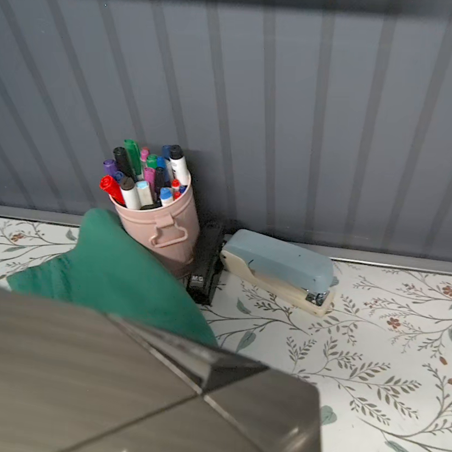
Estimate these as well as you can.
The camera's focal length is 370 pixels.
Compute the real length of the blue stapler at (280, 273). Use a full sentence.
The maximum extent of the blue stapler at (280, 273) is roughly 147 mm.
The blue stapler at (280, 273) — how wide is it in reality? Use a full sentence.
The span of the blue stapler at (280, 273) from edge to edge is 67 mm.
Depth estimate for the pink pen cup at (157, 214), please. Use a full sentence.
The pink pen cup at (157, 214) sits 409 mm from the camera.
